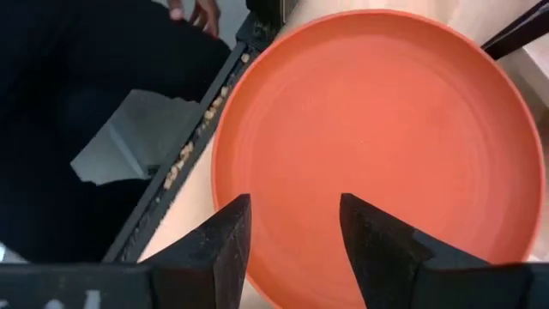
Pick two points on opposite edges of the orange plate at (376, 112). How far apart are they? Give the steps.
Physical size ≈ 18.6 cm
Edge pixels: (214, 200), (526, 108)
Apparent size = sqrt((526 - 214)^2 + (200 - 108)^2) = 325 px
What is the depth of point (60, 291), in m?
0.035
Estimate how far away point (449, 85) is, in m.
0.176
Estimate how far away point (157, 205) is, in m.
0.182
